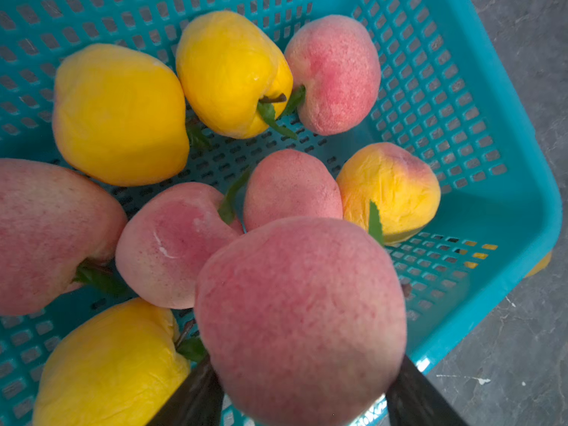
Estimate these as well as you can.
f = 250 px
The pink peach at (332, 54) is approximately 6.4 cm in width.
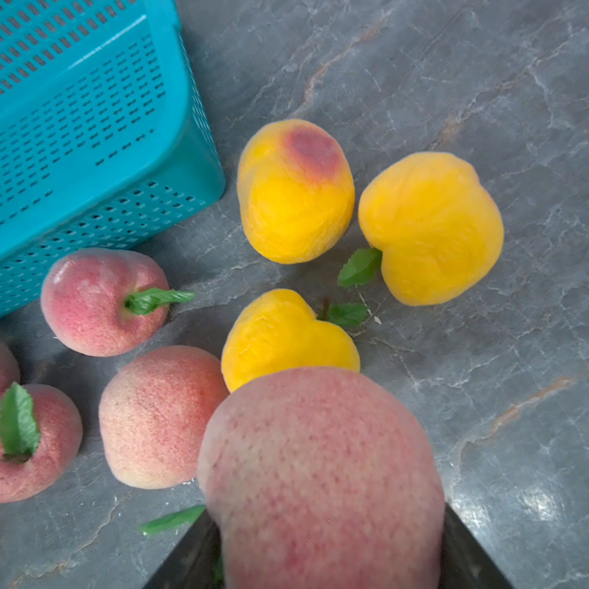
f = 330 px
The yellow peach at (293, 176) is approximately 6.6 cm in width.
